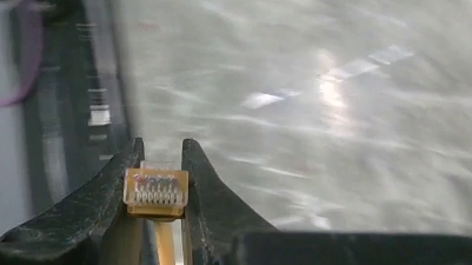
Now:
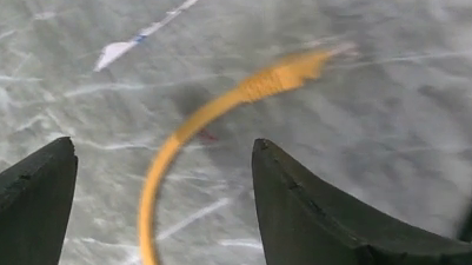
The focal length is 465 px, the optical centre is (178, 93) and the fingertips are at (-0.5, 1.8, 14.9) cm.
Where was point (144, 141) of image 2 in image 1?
[258, 160]
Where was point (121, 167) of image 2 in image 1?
[237, 174]
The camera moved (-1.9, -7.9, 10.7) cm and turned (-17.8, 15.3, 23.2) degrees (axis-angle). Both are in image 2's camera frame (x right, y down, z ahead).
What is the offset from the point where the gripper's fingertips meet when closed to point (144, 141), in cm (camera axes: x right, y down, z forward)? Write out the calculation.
In image 1: (258, 160)
Lens distortion: small
Corrected for the turn = (258, 160) rotated by (17.8, -15.3, -23.2) degrees = (126, 6)
Shift in y = 6 - 141 = -135 px
Pixels from centre = 6 - 93 = -87 px
Depth = (focal length * move down - pixels from centre * move ahead) / shift = (465 * (-7.9) - (-87) * 10.7) / (-135) = (-3673.5 - (-930.9)) / (-135) = -2742.6 / (-135) = 20.3 cm
Right of the camera = (x - centre x) * depth / focal length = (144 - 178) * 20.3 / 465 = -1.5 cm
Down from the camera = (y - centre y) * depth / focal length = (141 - 93) * 20.3 / 465 = 2.1 cm
Offset = (right, down, depth) - fingertips = (-1.5, 2.1, 20.3) - (-0.5, 1.8, 14.9) = (-1.0, 0.3, 5.4) cm
Is that point where the fingertips would close? no
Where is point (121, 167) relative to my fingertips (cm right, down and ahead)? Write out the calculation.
In image 1: (237, 174)
Lens distortion: small
Corrected for the turn = (237, 174) rotated by (17.8, -15.3, -23.2) degrees = (112, 27)
Shift in y = 27 - 167 = -140 px
Pixels from centre = 27 - 93 = -66 px
Depth = (focal length * move down - pixels from centre * move ahead) / shift = (465 * (-7.9) - (-66) * 10.7) / (-140) = (-3673.5 - (-706.2)) / (-140) = -2967.3 / (-140) = 21.2 cm
Right of the camera = (x - centre x) * depth / focal length = (121 - 178) * 21.2 / 465 = -2.6 cm
Down from the camera = (y - centre y) * depth / focal length = (167 - 93) * 21.2 / 465 = 3.4 cm
Offset = (right, down, depth) - fingertips = (-2.6, 3.4, 21.2) - (-0.5, 1.8, 14.9) = (-2.1, 1.6, 6.3) cm
Is that point where the fingertips would close? no
